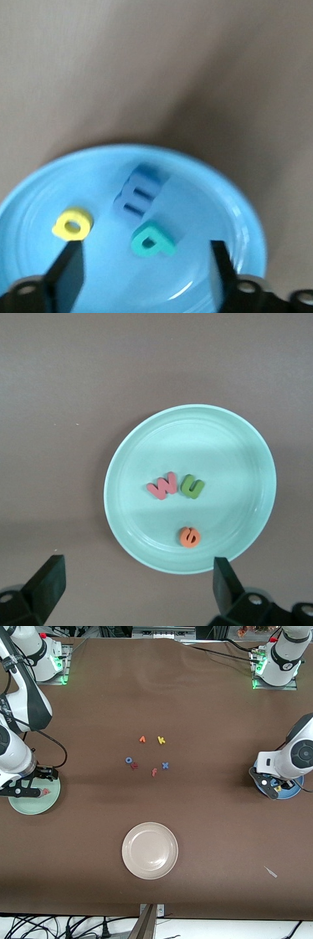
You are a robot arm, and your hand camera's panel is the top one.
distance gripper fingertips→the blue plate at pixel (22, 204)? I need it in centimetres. 10.4 centimetres
